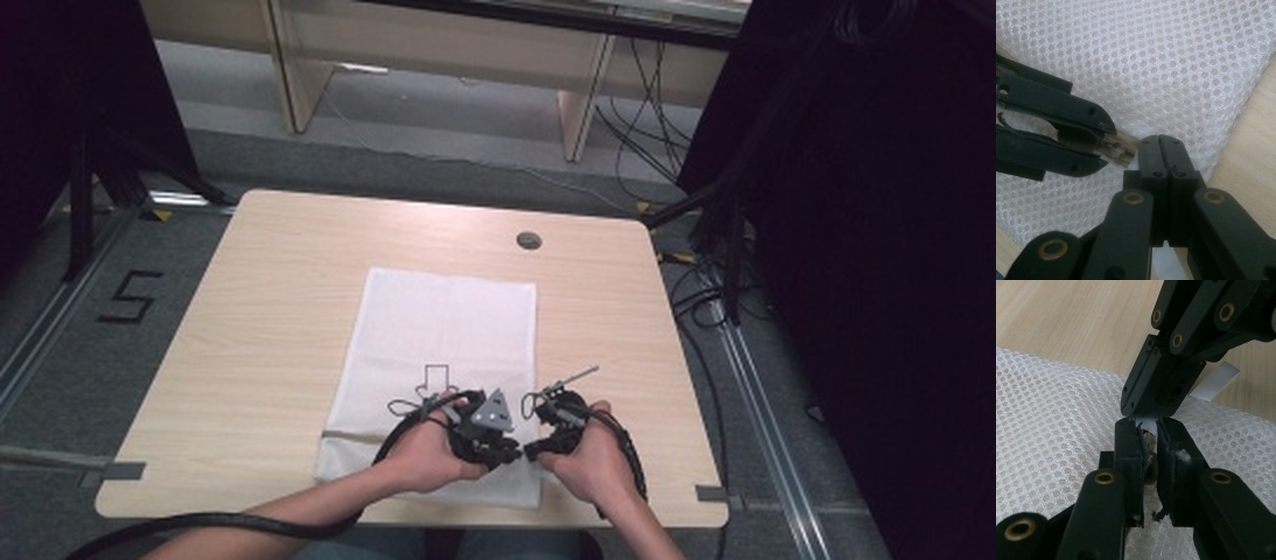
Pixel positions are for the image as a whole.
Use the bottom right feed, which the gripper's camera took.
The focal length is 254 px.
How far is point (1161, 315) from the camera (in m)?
0.099
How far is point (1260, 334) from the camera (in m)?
0.071
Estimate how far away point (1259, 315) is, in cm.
6.6
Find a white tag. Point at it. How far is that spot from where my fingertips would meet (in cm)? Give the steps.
Where the fingertips would meet: at (1148, 436), depth ≈ 11.4 cm
White tag: at (1219, 382), depth ≈ 13.2 cm
Forward = object depth - fingertip depth = 13.2 - 11.4 = 1.8 cm
Right of the fingertips ≈ 3.9 cm
Down from the fingertips ≈ -2.7 cm
Total distance = √(forward² + right² + down²) = √(1.8² + 3.9² + (-2.7)²) = 5.1 cm
